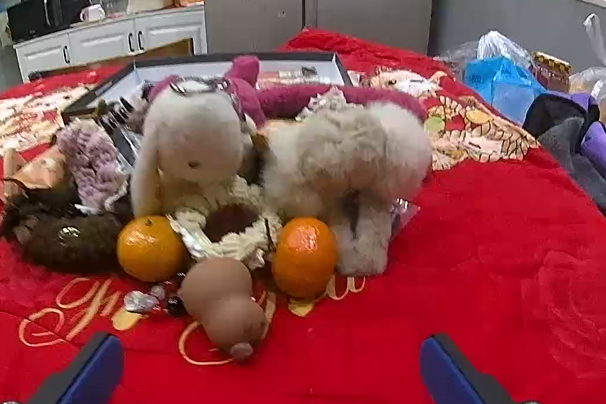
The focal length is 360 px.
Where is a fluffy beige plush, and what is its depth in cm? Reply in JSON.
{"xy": [354, 162], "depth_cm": 17.2}
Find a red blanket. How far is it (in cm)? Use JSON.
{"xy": [483, 291], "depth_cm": 17.7}
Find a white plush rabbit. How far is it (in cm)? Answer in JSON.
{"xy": [190, 150], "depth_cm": 17.2}
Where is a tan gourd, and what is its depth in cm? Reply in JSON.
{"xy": [225, 303], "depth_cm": 15.2}
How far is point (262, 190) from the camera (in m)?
0.209
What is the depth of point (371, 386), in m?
0.141
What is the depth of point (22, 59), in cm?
166.1
